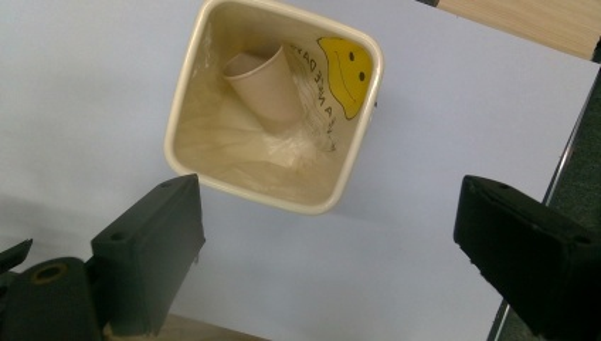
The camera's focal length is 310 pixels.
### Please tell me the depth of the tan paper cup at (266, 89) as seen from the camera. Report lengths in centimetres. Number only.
33.4

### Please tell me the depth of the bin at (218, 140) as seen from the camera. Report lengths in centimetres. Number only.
37.1

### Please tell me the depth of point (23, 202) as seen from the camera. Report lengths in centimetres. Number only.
40.4

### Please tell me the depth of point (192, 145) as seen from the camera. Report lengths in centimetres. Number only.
29.3

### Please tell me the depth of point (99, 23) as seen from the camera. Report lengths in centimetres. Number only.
37.5

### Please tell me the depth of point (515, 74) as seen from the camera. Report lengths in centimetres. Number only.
39.1

